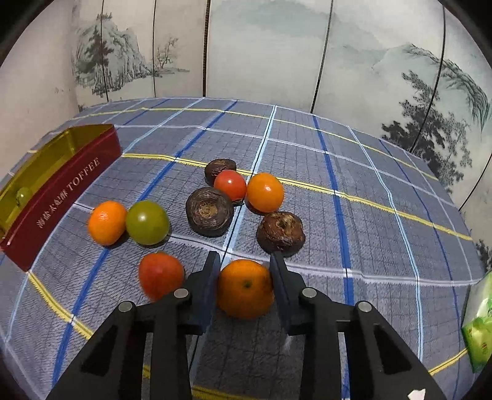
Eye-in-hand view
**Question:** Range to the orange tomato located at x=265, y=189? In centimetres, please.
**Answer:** Depth: 16.4 centimetres.

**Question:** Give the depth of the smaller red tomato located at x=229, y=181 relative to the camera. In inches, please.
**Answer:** 6.7 inches, roughly.

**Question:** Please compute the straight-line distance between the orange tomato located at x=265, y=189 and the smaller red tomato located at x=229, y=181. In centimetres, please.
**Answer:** The distance is about 3.3 centimetres.

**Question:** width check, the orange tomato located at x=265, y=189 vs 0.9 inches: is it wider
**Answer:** yep

